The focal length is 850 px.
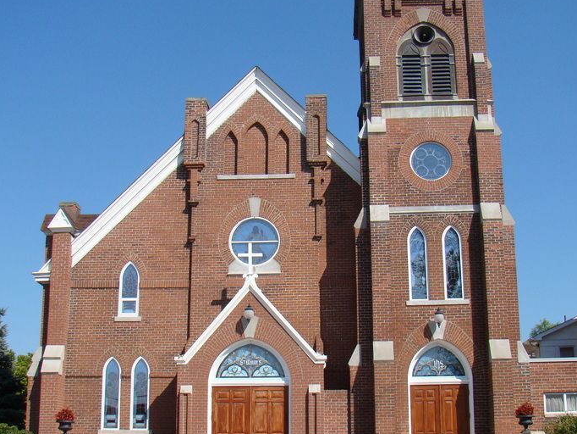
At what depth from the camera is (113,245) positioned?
2412 cm

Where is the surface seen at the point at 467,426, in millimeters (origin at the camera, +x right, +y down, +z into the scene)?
(4488, 5249, 20980)

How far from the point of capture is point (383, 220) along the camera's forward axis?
72.0 ft

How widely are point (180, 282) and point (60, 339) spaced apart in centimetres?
361

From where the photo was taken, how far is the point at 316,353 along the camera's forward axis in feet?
71.3

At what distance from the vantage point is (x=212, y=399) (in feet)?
71.0

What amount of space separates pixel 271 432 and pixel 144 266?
601 cm

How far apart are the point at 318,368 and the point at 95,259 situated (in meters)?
7.30

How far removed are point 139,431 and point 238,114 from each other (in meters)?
9.45

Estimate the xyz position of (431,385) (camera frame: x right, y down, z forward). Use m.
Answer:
(3.64, 4.26, 21.31)

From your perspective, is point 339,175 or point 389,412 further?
point 339,175

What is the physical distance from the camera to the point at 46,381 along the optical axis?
22.6m

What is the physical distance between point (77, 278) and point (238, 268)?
15.0ft

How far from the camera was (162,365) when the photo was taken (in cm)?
2298

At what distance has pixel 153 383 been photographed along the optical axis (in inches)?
901

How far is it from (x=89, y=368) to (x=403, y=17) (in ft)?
43.4

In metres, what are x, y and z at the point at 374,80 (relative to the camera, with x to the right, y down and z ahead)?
(2.38, -3.78, 23.69)

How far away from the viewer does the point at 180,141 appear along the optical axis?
24.8m

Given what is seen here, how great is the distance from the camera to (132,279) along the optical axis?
78.5 ft
